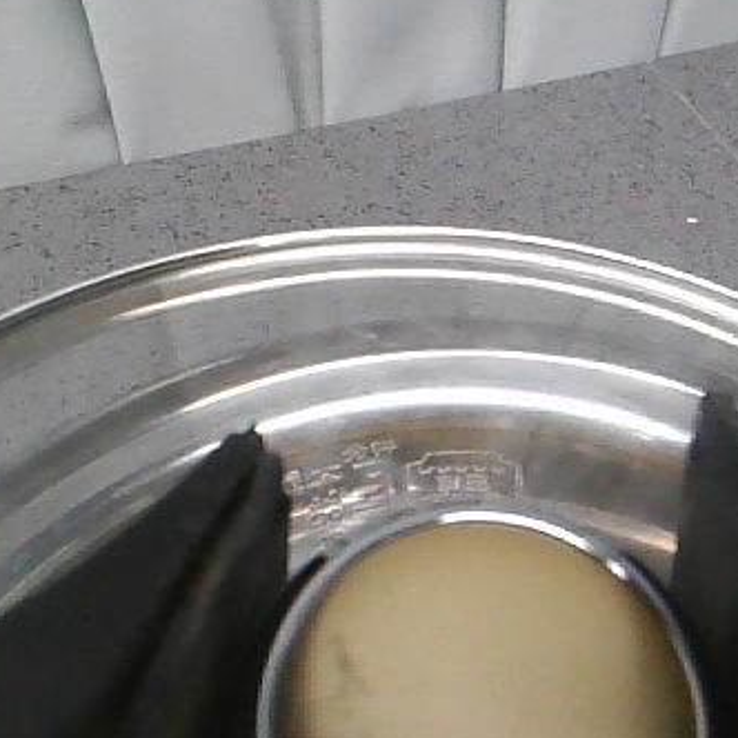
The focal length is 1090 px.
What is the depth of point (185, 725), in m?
0.090
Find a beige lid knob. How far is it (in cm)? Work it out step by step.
Position in the image: (476, 667)
Endpoints: (265, 684), (694, 684)
Span in pixels = 694 - 265 = 429 px
Actual span: about 4.0 cm
Depth = focal length * actual span / span in pixels = 1090 * 4.0 / 429 = 10.2 cm
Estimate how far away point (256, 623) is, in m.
0.109
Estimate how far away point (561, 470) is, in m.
0.200
